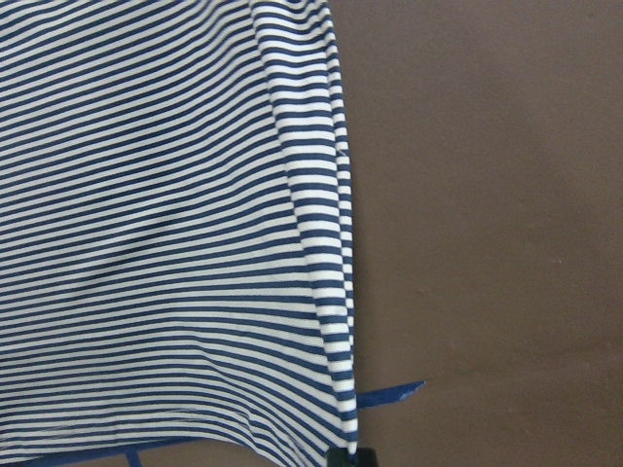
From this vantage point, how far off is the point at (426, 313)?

26.0cm.

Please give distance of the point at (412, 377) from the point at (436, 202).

10.4cm.

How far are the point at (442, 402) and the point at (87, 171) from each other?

27.7cm.

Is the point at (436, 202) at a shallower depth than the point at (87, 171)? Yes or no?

Yes.

